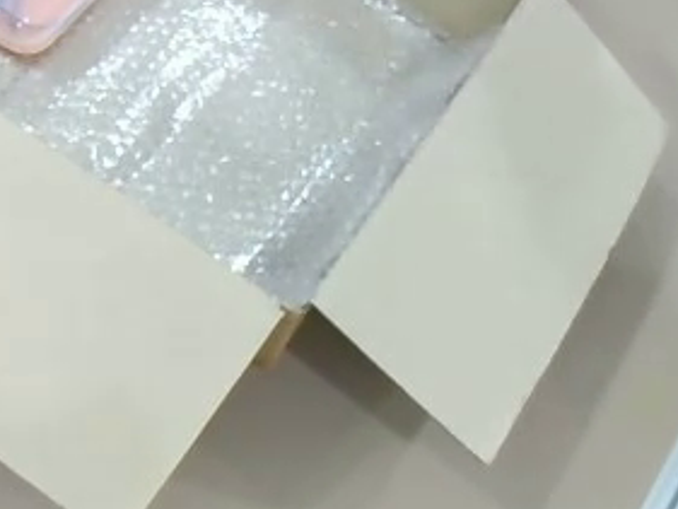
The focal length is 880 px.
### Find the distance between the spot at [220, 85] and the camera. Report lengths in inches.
Roughly 20.7 inches

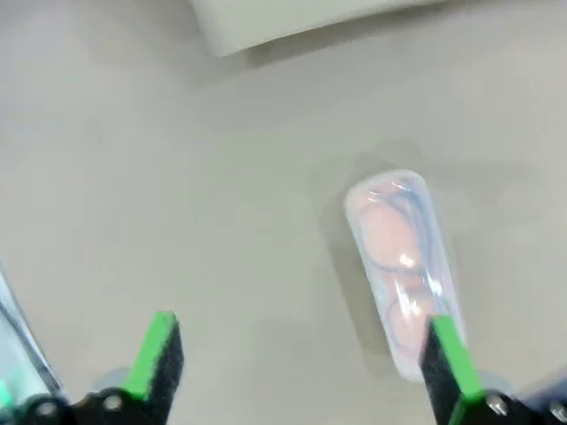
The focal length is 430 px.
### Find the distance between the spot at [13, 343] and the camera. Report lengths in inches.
Roughly 14.5 inches

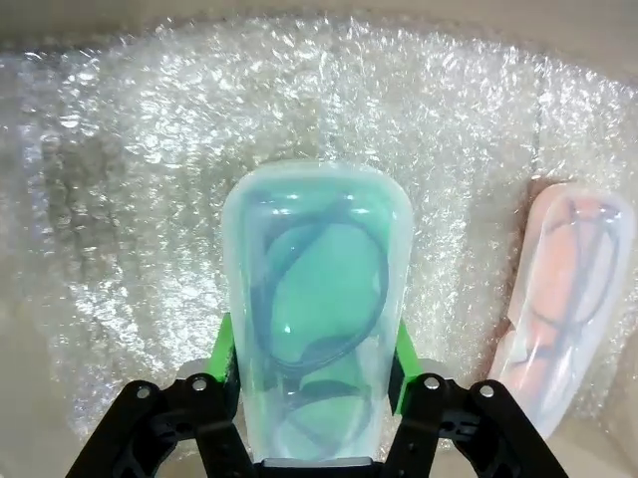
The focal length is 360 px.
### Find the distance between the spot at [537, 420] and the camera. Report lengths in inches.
Roughly 6.6 inches

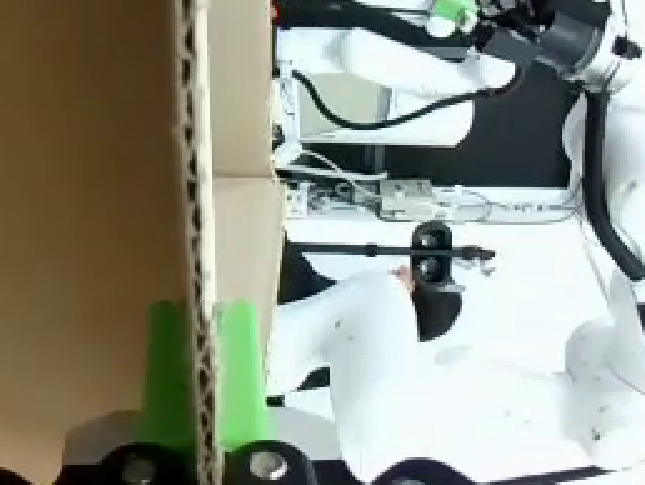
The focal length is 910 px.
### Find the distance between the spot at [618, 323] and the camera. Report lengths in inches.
Roughly 44.2 inches

